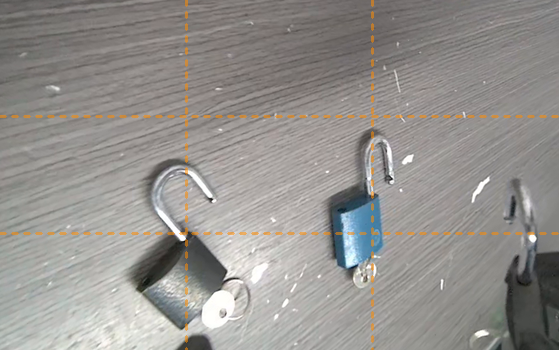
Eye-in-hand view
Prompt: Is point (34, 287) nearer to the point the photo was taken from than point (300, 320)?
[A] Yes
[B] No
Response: [A]

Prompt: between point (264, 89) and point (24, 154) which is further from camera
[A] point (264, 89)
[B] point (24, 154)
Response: [A]

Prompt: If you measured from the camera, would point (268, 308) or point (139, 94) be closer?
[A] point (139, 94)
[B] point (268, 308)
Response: [A]

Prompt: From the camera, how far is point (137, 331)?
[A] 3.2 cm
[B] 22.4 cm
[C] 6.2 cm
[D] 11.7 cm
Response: [B]

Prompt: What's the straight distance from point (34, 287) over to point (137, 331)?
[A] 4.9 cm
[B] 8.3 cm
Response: [A]

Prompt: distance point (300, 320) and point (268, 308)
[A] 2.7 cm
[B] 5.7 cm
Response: [A]

